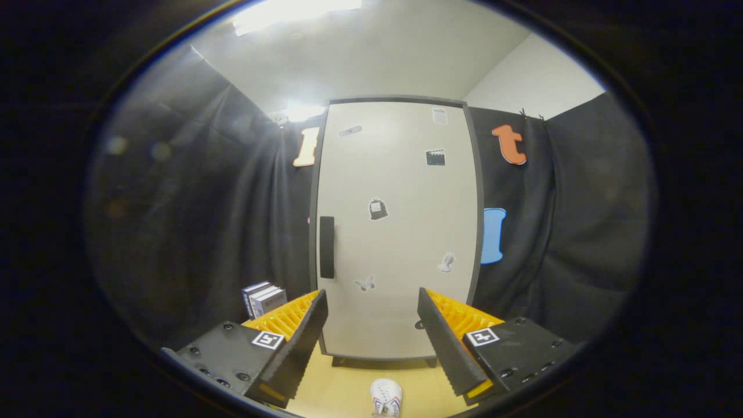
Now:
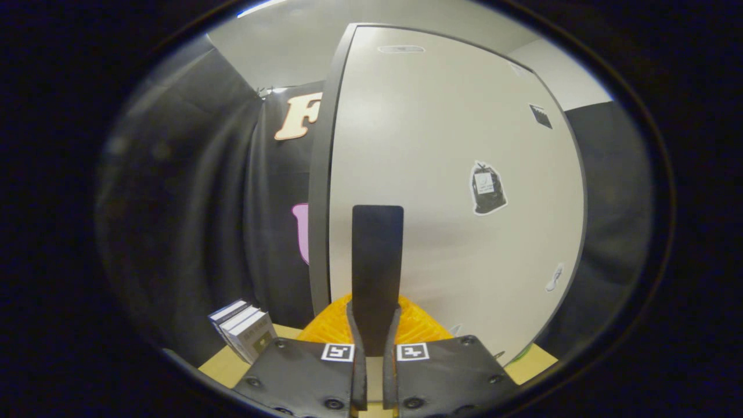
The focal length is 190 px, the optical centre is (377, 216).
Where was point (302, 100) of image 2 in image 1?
[313, 132]
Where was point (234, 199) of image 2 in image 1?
[263, 210]
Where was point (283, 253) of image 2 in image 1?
[300, 251]
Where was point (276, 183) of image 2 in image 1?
[296, 199]
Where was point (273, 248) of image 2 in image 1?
[292, 247]
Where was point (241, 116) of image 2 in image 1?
[265, 146]
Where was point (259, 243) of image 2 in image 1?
[281, 244]
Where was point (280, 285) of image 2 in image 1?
[296, 275]
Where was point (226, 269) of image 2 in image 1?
[254, 262]
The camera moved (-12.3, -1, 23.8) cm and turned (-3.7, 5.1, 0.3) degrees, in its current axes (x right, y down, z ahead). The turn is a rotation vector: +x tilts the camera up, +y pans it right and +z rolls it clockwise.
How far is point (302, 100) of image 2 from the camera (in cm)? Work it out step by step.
Same point in image 1: (313, 132)
Lens distortion: too large to triangulate
Depth by eye ≈ 68.4 cm
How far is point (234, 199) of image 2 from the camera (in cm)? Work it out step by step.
Same point in image 1: (263, 210)
Lens distortion: too large to triangulate
Depth by eye ≈ 62.4 cm
